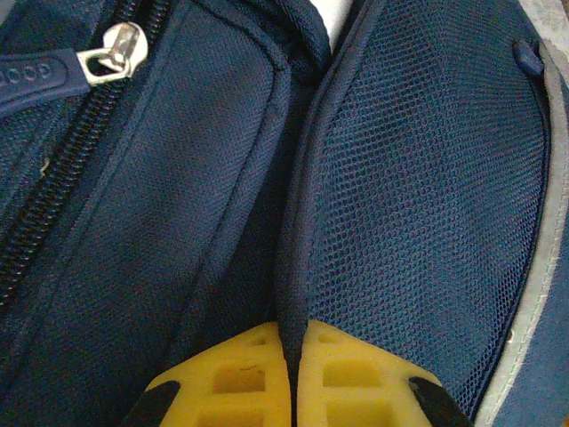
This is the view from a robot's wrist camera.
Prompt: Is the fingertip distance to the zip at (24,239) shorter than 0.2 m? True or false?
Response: True.

